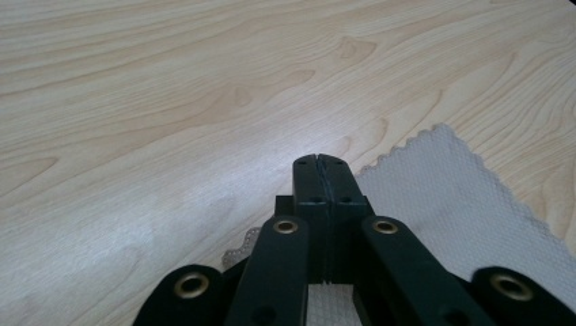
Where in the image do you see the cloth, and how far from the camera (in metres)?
(461, 204), 0.185 metres

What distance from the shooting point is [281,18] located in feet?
0.765

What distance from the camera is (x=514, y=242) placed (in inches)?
7.04

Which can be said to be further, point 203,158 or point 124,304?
point 203,158

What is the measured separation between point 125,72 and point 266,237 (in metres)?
0.164

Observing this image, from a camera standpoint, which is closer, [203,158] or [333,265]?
[333,265]

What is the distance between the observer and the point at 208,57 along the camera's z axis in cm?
20.0

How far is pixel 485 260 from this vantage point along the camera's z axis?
0.169m

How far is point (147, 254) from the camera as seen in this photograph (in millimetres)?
138

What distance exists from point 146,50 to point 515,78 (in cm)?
30.0

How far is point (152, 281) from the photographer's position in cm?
13.3

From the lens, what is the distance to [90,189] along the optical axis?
146 millimetres

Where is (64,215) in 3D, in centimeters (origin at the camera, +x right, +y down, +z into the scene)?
(-10.6, 2.5, 13.8)

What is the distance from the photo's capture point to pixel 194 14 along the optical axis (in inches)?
8.54

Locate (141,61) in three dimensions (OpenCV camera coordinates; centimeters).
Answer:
(-9.4, -6.5, 18.8)

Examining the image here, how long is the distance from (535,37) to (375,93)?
21.5cm

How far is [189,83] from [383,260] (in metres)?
0.166

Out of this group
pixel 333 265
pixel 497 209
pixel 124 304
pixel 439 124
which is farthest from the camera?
pixel 439 124
